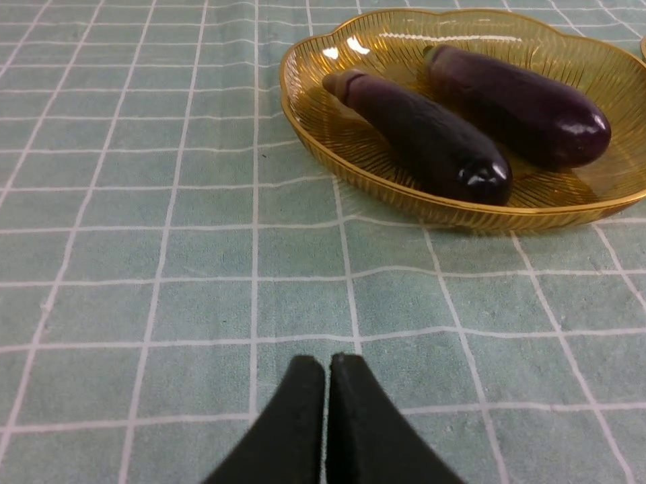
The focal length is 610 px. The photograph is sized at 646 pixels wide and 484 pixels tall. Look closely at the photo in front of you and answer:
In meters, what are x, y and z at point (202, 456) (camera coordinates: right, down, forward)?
(-0.045, 0.081, 0.227)

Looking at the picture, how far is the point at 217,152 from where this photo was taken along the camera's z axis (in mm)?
379

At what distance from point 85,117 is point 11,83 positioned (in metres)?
0.08

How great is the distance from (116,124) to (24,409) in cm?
21.5

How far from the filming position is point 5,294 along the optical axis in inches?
11.10

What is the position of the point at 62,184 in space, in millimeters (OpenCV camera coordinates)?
(-148, -33, 346)

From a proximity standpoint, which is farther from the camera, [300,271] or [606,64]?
[606,64]

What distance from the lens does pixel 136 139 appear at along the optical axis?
15.14 inches

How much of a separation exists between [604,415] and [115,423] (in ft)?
0.64

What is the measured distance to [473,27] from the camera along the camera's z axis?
1.497 feet

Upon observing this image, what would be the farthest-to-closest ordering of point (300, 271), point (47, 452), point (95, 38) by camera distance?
point (95, 38)
point (300, 271)
point (47, 452)

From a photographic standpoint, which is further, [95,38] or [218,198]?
[95,38]

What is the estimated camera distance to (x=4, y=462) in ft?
0.72

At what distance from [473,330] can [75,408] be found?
17.2 cm

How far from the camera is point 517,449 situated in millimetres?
234

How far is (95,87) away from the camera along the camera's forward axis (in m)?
0.43

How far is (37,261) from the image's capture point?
0.30 m

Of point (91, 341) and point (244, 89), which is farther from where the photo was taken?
point (244, 89)

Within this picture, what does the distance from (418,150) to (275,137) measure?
0.338 feet

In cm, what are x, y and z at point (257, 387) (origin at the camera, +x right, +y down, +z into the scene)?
(-2.7, 6.0, 25.0)

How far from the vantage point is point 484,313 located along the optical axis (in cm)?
28.7

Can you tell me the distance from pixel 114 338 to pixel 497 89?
26.8 centimetres

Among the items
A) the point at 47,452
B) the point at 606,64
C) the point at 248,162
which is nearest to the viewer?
the point at 47,452
